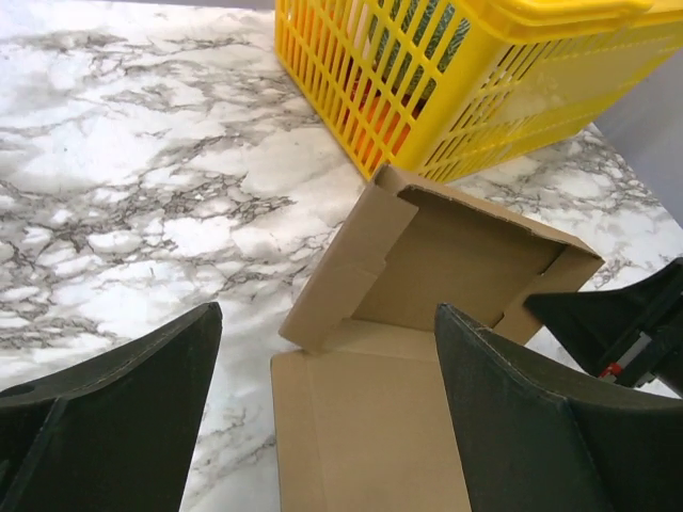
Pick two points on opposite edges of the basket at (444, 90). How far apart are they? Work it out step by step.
Actual span: about 41.5 cm
Edges: (302, 90), (628, 90)
Span in pixels = 628 - 302 = 326 px
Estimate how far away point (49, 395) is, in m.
0.07
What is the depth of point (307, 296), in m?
0.26
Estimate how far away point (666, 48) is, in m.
0.46
